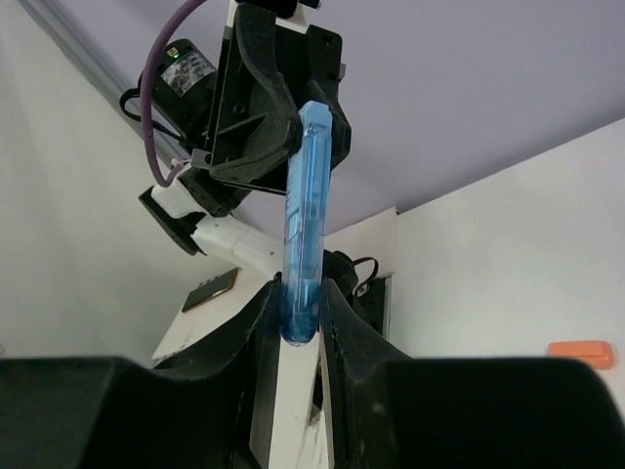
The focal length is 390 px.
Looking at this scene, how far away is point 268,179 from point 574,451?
192 millimetres

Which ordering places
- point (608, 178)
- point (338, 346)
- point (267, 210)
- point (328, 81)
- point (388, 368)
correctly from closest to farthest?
point (388, 368), point (338, 346), point (328, 81), point (608, 178), point (267, 210)

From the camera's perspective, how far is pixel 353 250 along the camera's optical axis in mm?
704

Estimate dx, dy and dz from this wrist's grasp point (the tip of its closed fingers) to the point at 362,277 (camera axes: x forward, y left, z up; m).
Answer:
(0.469, -0.083, -0.046)

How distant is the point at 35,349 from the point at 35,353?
0.037 metres

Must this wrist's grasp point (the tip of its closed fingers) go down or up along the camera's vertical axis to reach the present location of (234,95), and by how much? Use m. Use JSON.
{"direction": "up", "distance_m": 0.098}

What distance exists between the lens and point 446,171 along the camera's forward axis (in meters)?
0.667

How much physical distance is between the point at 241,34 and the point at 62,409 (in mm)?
208

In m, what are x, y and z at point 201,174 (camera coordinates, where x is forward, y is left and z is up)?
(0.349, 0.102, 0.057)

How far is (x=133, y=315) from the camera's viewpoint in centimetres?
116.6

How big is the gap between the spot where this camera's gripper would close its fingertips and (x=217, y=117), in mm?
129

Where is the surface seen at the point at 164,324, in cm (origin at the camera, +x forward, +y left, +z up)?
(116.7, 45.4, -26.5)

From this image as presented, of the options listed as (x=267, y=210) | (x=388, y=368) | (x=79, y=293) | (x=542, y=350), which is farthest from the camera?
(x=79, y=293)

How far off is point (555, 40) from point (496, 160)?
186mm

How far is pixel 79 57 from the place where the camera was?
63.8cm

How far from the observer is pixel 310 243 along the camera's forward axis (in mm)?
140

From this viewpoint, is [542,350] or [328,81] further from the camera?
[542,350]

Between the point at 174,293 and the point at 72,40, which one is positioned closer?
the point at 72,40

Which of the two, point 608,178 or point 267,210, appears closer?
point 608,178

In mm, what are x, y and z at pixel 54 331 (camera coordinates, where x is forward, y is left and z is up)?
(1282, 874, -317)

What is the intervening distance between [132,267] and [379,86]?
2.619 ft

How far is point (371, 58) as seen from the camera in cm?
57.9

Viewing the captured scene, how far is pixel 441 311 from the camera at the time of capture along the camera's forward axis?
473mm

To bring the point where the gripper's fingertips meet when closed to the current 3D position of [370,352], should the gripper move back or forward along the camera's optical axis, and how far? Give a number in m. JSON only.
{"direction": "back", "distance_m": 0.070}

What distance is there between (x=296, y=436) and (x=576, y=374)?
19.76 inches

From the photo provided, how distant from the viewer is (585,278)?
38.8cm

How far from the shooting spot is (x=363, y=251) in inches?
26.75
